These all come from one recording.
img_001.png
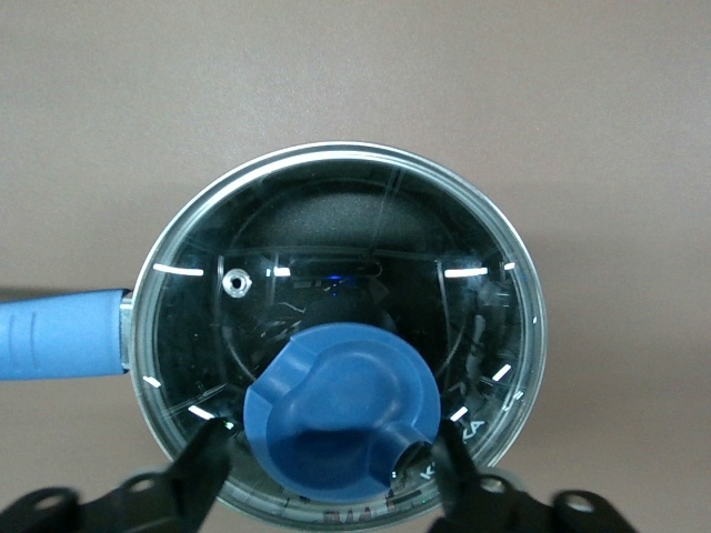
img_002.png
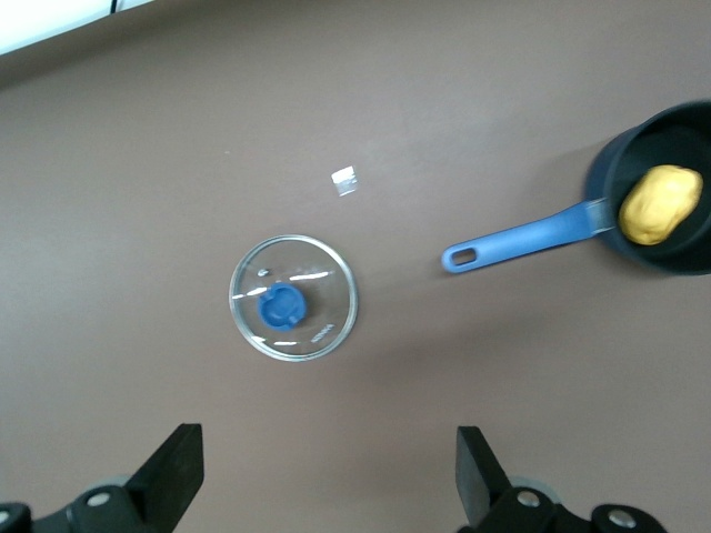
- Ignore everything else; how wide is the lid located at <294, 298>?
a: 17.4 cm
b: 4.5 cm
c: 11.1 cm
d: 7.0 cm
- a
